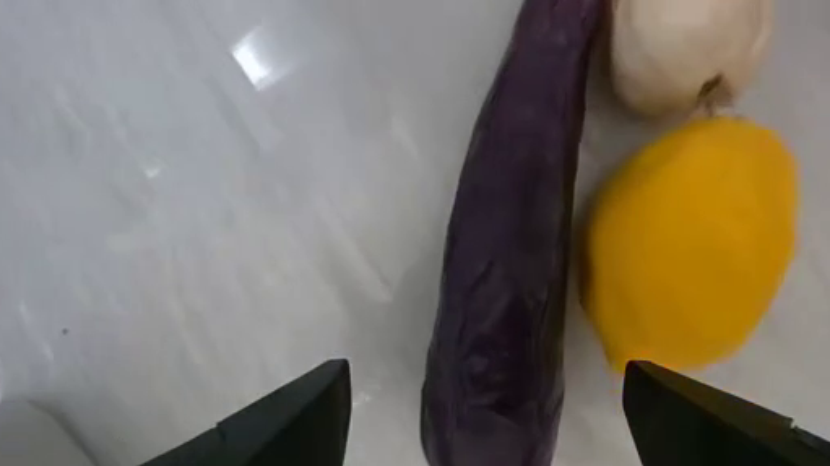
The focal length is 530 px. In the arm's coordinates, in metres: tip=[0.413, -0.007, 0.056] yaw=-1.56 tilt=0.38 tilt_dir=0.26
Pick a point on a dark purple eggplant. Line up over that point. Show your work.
Dark purple eggplant: at (501, 309)
Where the gripper would land: (497, 374)
Error right in the image ≈ 0.001 m
Error up in the image ≈ 0.017 m
Image right, in the arm's axes = (cos(yaw), sin(yaw)) = (cos(-1.56), sin(-1.56)) = (0.011, -1.000)
Image up, in the arm's axes = (-sin(yaw), cos(yaw)) = (1.000, 0.011)
Move = error right × image right + error up × image up = 0.001 × (0.011, -1.000) + 0.017 × (1.000, 0.011) = (0.017, -0.001) m
Target = tip + move = (0.413, -0.007) + (0.017, -0.001) = (0.430, -0.008) m
Length of the move = √(0.017² + (-0.001)²) = 0.017 m
Lined up before moving (within 0.02 m)? 0.017 < 0.02, so yes
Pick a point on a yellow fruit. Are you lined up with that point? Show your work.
Yellow fruit: at (689, 244)
Where the gripper would land: (497, 374)
Error right in the image ≈ 0.044 m
Error up in the image ≈ 0.032 m
Image right, in the arm's axes = (cos(yaw), sin(yaw)) = (cos(-1.56), sin(-1.56)) = (0.011, -1.000)
Image up, in the arm's axes = (-sin(yaw), cos(yaw)) = (1.000, 0.011)
Move = error right × image right + error up × image up = 0.044 × (0.011, -1.000) + 0.032 × (1.000, 0.011) = (0.032, -0.044) m
Target = tip + move = (0.413, -0.007) + (0.032, -0.044) = (0.445, -0.051) m
Length of the move = √(0.032² + (-0.044)²) = 0.054 m
Lined up (within 0.02 m)? 0.054 ≥ 0.02, so no
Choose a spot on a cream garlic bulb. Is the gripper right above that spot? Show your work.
Cream garlic bulb: at (683, 47)
Where the gripper would land: (497, 374)
Error right in the image ≈ 0.045 m
Error up in the image ≈ 0.080 m
Image right, in the arm's axes = (cos(yaw), sin(yaw)) = (cos(-1.56), sin(-1.56)) = (0.011, -1.000)
Image up, in the arm's axes = (-sin(yaw), cos(yaw)) = (1.000, 0.011)
Move = error right × image right + error up × image up = 0.045 × (0.011, -1.000) + 0.080 × (1.000, 0.011) = (0.080, -0.044) m
Target = tip + move = (0.413, -0.007) + (0.080, -0.044) = (0.493, -0.051) m
Length of the move = √(0.080² + (-0.044)²) = 0.091 m
Lined up (within 0.02 m)? 0.091 ≥ 0.02, so no
